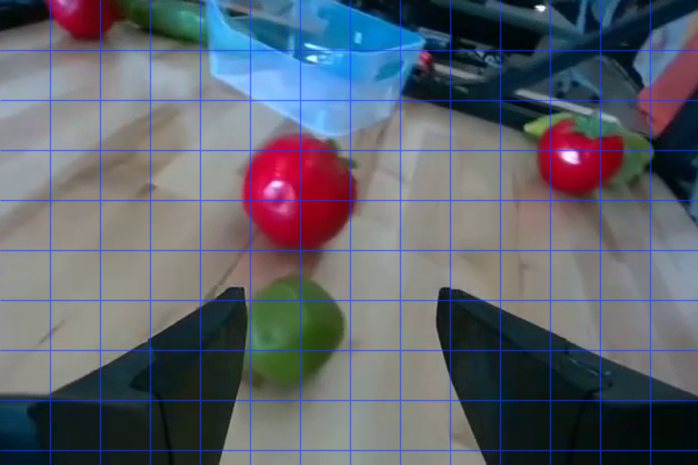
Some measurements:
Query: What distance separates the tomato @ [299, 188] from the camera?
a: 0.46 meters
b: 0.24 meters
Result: b
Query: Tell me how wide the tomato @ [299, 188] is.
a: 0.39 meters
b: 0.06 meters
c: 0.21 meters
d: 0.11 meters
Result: b
